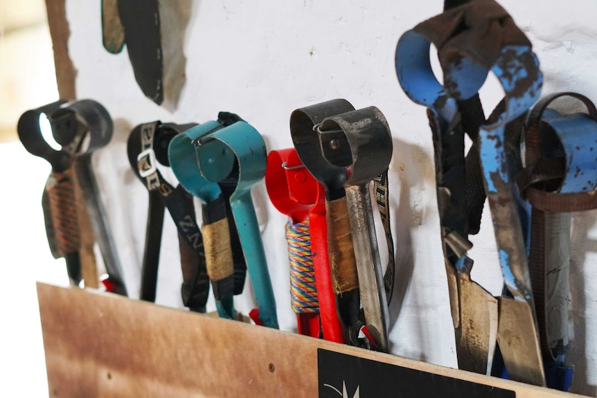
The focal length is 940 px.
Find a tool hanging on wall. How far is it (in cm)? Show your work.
Pixel: (340, 214)
Edge pixels: (315, 106), (369, 347)
Size in the image = sqrt((369 - 315)^2 + (347 - 106)^2) = 247 px
True size ≈ 25.6 cm
Depth = focal length * true size / size in the image = 940 * 25.6 / 247 = 97.4 cm
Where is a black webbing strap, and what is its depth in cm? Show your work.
Pixel: (176, 206)
Edge pixels: (146, 123), (190, 309)
Size in the image = sqrt((190 - 146)^2 + (309 - 123)^2) = 191 px
True size ≈ 23.7 cm
Depth = focal length * true size / size in the image = 940 * 23.7 / 191 = 116.6 cm
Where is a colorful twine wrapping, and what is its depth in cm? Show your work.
Pixel: (301, 269)
Edge pixels: (297, 223), (305, 312)
Size in the image = sqrt((305 - 297)^2 + (312 - 223)^2) = 89 px
True size ≈ 9.7 cm
Depth = focal length * true size / size in the image = 940 * 9.7 / 89 = 102.4 cm
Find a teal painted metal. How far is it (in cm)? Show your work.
Pixel: (241, 200)
Edge pixels: (226, 127), (271, 326)
Size in the image = sqrt((271 - 226)^2 + (326 - 127)^2) = 204 px
True size ≈ 23.2 cm
Depth = focal length * true size / size in the image = 940 * 23.2 / 204 = 106.9 cm
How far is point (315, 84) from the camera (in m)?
1.060
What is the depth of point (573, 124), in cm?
84.4
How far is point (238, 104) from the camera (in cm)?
113.7
